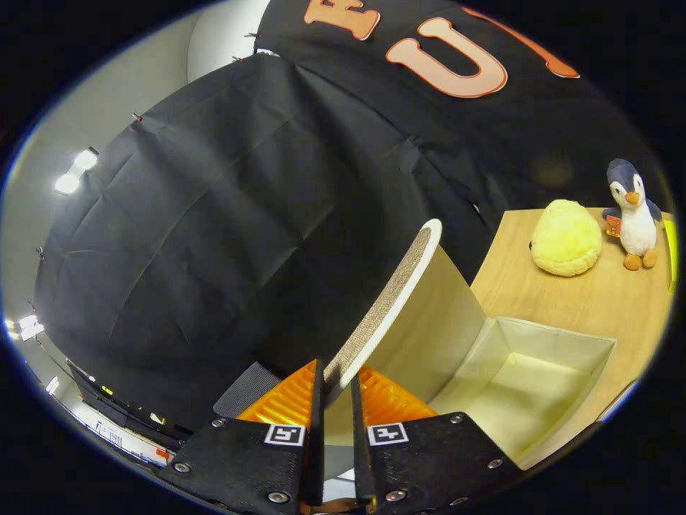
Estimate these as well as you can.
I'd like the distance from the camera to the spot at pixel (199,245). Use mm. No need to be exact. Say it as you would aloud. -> Six hundred forty-four millimetres.
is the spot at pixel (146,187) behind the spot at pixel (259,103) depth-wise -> No.
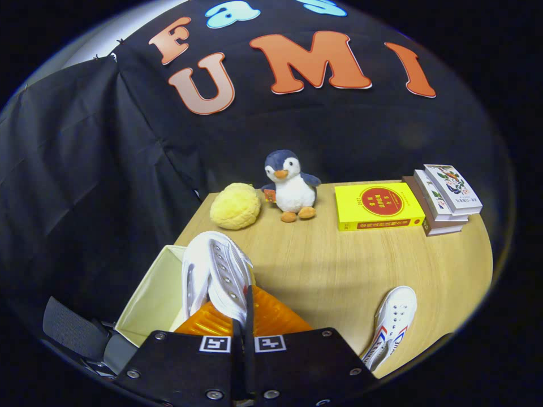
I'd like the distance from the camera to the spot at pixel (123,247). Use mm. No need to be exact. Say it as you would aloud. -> Seven hundred fifteen millimetres.
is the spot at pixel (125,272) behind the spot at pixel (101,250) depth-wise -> Yes.
